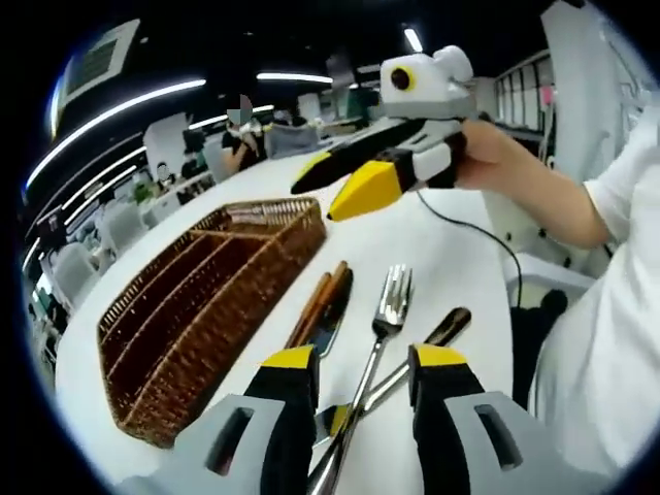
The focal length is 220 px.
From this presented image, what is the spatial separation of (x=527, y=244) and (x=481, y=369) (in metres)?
1.449

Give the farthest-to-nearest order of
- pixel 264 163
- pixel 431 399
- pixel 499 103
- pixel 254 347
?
pixel 499 103, pixel 264 163, pixel 254 347, pixel 431 399

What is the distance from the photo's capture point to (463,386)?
66 millimetres

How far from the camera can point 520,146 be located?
0.155 metres

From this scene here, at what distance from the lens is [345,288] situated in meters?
0.205

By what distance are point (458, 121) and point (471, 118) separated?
27mm

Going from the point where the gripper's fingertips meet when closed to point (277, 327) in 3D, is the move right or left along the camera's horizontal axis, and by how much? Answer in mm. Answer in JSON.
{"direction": "left", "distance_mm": 65}

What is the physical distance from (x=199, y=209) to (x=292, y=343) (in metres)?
0.698

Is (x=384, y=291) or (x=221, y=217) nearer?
(x=384, y=291)

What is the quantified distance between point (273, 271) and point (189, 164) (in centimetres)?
307.6

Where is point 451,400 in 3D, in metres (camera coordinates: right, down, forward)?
(0.034, 0.051, 0.057)

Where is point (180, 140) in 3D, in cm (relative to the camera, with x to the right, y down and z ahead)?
(-256.2, -168.1, 216.4)

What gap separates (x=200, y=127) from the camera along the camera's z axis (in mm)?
2335

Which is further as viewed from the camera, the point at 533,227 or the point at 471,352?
the point at 533,227

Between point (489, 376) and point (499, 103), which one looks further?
point (499, 103)

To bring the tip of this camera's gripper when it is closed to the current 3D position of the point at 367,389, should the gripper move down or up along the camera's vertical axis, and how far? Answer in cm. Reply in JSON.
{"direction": "down", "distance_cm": 4.0}

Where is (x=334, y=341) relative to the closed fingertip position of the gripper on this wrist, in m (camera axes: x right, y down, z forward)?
(-0.012, 0.018, 0.037)

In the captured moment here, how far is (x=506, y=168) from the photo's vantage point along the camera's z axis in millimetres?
166

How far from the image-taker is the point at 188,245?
306mm

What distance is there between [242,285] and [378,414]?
150mm

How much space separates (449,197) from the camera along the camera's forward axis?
0.340m

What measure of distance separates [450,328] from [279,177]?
26.75 inches

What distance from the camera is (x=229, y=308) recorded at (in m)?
0.161

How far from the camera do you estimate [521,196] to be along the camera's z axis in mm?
179

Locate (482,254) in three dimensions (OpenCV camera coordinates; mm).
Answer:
(143, 1, 212)

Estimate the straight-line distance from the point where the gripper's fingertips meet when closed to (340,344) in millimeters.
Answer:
39

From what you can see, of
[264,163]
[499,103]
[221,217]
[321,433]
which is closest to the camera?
[321,433]
